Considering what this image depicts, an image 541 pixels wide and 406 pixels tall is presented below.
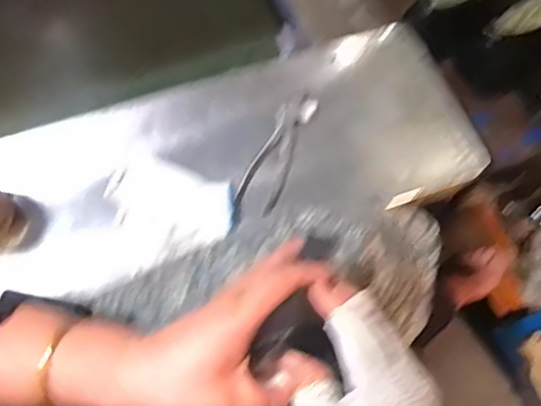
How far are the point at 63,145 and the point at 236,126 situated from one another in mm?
204

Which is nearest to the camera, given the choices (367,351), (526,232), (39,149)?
(367,351)

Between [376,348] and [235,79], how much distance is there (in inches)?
17.13

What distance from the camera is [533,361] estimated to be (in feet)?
3.402

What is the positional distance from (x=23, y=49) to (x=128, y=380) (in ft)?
2.598

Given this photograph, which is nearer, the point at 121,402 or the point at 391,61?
the point at 121,402

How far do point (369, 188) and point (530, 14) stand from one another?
29.5 cm

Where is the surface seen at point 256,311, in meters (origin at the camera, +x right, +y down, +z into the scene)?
(-0.009, 0.067, 0.337)

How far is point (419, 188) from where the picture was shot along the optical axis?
2.082 feet

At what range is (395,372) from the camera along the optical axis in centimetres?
30.6

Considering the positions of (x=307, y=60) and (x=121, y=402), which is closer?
(x=121, y=402)

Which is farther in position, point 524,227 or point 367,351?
point 524,227

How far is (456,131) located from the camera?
678 millimetres

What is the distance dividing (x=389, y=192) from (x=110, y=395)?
414mm

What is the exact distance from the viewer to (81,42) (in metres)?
0.959

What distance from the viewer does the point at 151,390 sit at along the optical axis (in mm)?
319

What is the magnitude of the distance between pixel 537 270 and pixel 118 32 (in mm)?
891

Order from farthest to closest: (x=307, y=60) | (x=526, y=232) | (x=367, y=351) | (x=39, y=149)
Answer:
(x=526, y=232), (x=307, y=60), (x=39, y=149), (x=367, y=351)

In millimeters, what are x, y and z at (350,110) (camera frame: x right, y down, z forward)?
(98, -115, 678)

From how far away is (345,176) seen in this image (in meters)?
0.647

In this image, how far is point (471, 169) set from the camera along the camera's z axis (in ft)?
2.127

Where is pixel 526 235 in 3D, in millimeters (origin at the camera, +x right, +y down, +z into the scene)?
(491, 63, 1075)

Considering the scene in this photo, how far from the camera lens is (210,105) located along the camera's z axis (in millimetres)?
646
